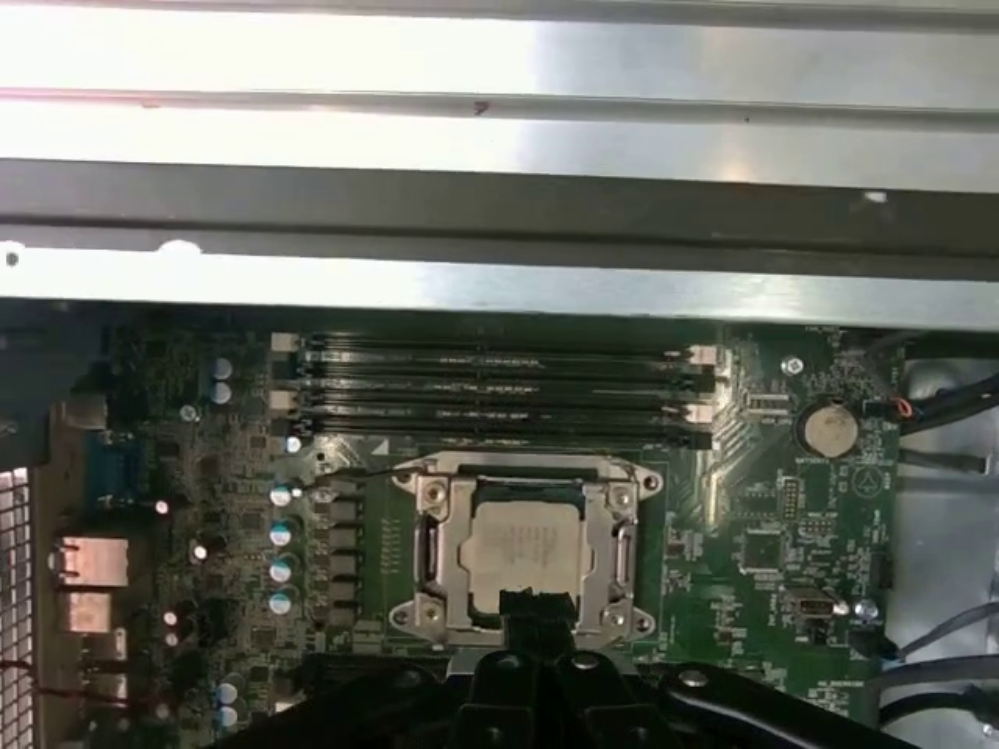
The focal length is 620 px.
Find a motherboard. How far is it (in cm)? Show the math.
Location: (328, 484)
Edges: (80, 527), (888, 541)
Span in the image = √((888 - 80)² + (541 - 527)²) = 808 px
Actual span ≈ 30.5 cm
Distance from the camera = focal length × actual span / span in the image = 620 × 30.5 / 808 = 23.4 cm
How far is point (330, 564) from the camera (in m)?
0.24
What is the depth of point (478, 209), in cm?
8.3
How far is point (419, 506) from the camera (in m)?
0.23
